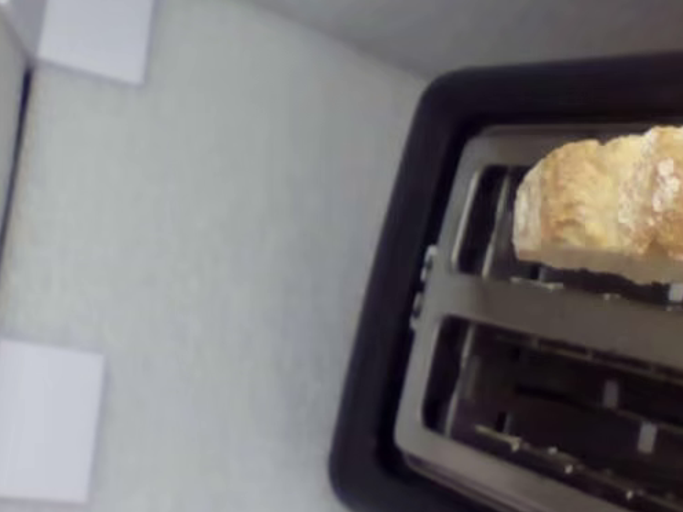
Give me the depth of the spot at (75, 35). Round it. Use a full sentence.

The camera sees the spot at (75, 35) at a depth of 0.52 m.

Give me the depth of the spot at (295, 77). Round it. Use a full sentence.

The camera sees the spot at (295, 77) at a depth of 0.60 m.

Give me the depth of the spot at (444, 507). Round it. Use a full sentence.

The camera sees the spot at (444, 507) at a depth of 0.44 m.

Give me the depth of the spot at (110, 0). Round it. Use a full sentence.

The camera sees the spot at (110, 0) at a depth of 0.54 m.

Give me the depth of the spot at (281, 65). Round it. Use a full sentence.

The camera sees the spot at (281, 65) at a depth of 0.60 m.

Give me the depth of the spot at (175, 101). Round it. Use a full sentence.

The camera sees the spot at (175, 101) at a depth of 0.55 m.

